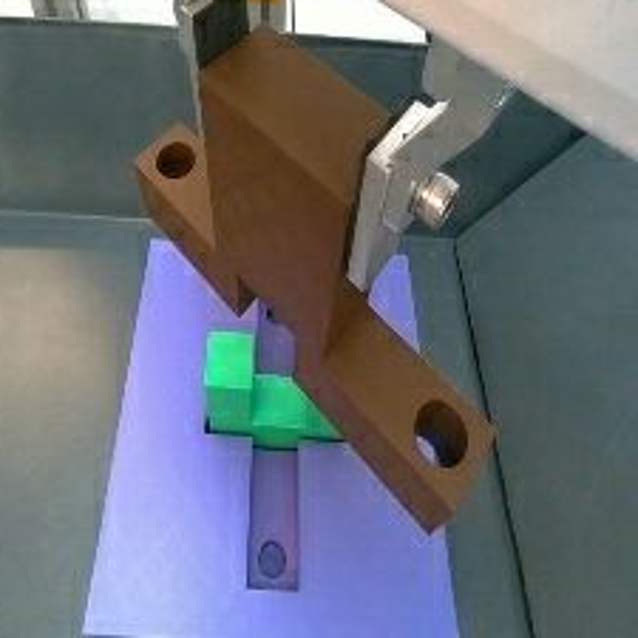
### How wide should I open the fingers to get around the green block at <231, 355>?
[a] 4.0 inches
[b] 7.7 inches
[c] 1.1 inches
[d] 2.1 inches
c

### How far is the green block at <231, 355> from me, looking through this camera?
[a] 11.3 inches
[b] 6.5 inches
a

